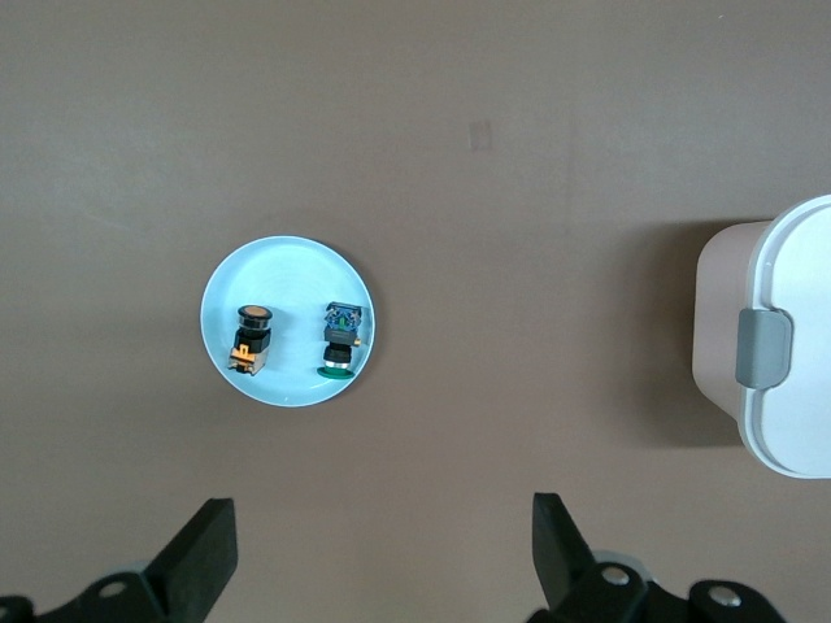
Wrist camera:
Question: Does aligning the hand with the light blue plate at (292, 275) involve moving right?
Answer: no

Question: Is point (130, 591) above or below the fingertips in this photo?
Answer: below

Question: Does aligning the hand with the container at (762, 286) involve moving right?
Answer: yes

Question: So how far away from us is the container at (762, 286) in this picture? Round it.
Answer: 15 in

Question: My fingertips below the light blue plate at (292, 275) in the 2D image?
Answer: yes

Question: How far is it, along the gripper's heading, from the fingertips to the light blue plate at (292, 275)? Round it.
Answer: 15 in

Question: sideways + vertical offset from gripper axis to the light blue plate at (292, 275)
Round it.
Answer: left: 5 in and up: 3 in

